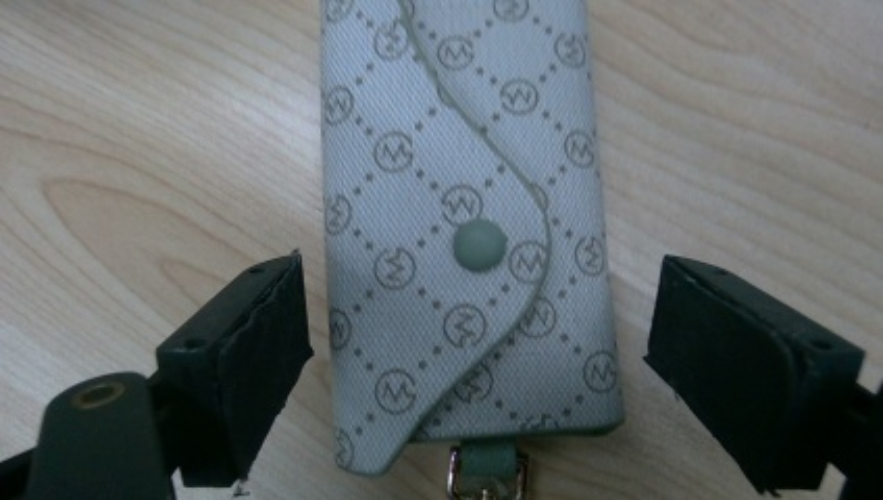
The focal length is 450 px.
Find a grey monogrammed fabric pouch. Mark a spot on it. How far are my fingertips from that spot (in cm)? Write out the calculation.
Where the fingertips would meet: at (476, 276), depth ≈ 11.2 cm
Grey monogrammed fabric pouch: at (473, 342), depth ≈ 8.9 cm
Ahead = object depth - fingertip depth = 8.9 - 11.2 = -2.3 cm
Right of the fingertips ≈ -0.2 cm
Down from the fingertips ≈ 1.2 cm
Total distance = √(ahead² + right² + down²) = √((-2.3)² + (-0.2)² + 1.2²) = 2.6 cm
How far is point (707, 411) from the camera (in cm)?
7.5
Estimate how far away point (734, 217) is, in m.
0.116
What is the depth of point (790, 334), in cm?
6.0
